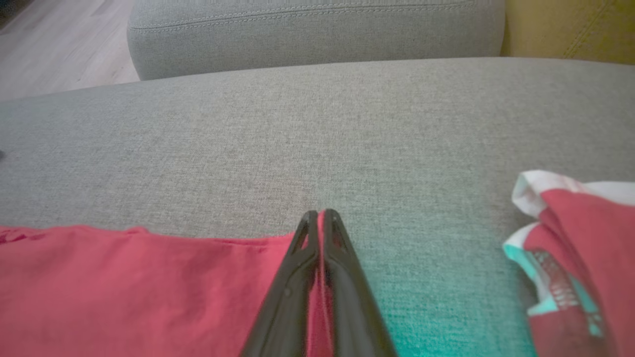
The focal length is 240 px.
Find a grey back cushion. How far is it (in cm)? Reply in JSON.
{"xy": [318, 34], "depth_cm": 30.1}
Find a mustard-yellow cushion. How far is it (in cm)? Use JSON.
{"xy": [570, 24], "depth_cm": 23.6}
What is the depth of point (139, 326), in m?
0.09
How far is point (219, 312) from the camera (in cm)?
9.3
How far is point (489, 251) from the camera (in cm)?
10.0
